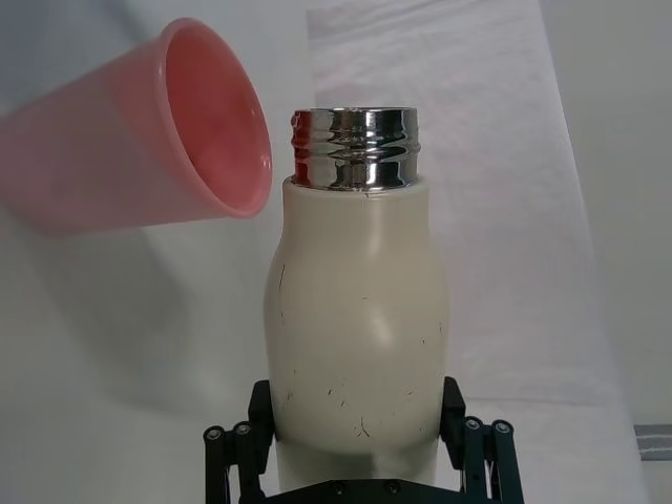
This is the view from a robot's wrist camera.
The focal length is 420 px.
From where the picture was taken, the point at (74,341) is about 0.17 m away.
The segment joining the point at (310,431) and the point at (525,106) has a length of 0.53 m.
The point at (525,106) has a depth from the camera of 0.53 m.
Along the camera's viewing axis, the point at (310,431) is 0.14 m out.
